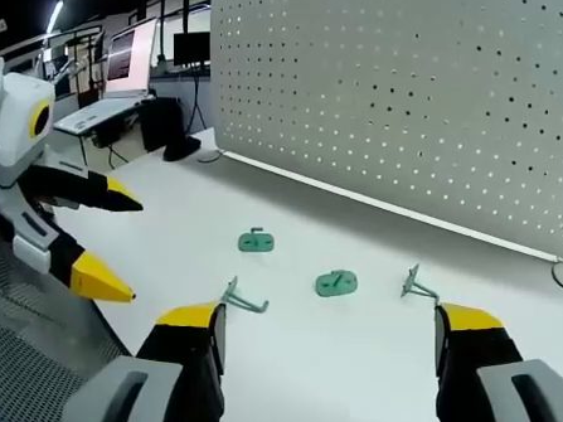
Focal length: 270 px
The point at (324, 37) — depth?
12.3 inches.

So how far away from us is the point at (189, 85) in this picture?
89.7 inches.

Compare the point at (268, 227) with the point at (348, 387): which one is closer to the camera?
The point at (348, 387).

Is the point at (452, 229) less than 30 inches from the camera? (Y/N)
Y.

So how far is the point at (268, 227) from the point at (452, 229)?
10.5 inches.

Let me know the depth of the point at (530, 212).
9.5 inches.

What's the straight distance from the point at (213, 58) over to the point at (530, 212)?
24.1 inches.

